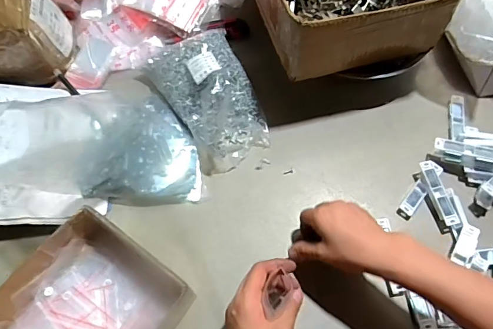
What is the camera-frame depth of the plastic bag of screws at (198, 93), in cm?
65.0
